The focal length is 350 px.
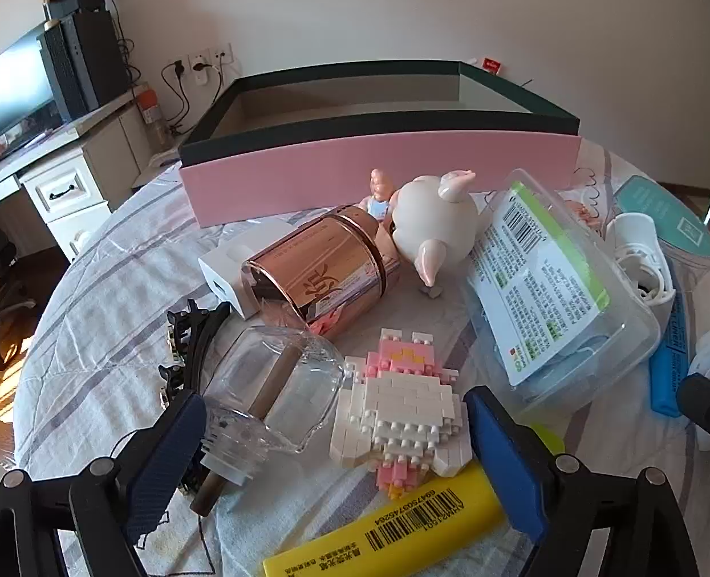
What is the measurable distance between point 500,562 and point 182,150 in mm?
255

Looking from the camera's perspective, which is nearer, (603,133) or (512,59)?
(512,59)

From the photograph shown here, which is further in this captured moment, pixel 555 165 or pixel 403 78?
pixel 403 78

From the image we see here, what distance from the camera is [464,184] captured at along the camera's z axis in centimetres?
12.6

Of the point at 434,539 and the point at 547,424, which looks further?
the point at 547,424

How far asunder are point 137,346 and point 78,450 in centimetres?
6.3

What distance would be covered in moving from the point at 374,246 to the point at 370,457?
8.1 cm

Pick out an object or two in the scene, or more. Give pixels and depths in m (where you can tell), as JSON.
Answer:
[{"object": "black hair clip", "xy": [190, 332], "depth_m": 0.145}, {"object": "clear glass bottle", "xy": [282, 383]}, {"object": "white charger", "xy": [224, 275], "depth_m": 0.156}, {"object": "yellow highlighter", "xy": [384, 537], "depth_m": 0.080}, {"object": "clear floss box", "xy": [555, 297]}, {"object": "pink box", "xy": [300, 171], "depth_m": 0.206}]

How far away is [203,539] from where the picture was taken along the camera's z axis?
0.291 ft

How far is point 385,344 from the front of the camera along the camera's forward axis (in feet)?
0.408

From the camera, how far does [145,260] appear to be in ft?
0.656

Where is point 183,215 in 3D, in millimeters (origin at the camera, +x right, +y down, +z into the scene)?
(-127, -55, 236)

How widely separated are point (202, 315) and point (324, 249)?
6.6 centimetres

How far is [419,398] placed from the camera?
0.101m

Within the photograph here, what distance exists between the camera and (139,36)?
897 millimetres

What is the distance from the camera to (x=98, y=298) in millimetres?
177

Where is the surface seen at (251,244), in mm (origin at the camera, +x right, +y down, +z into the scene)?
(-53, -23, 175)

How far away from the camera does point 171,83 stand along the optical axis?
1.062 metres
